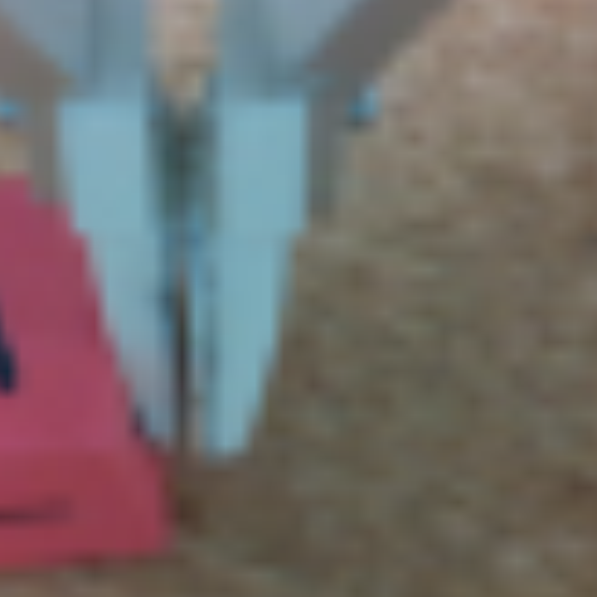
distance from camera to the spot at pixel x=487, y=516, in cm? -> ~19.1 centimeters
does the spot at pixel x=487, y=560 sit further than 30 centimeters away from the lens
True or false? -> false
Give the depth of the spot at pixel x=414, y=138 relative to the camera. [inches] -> ~8.6 inches
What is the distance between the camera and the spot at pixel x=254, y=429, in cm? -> ~19.8 centimeters
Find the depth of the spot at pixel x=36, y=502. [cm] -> ~24.9 centimeters
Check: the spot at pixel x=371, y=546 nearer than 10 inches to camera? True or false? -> true
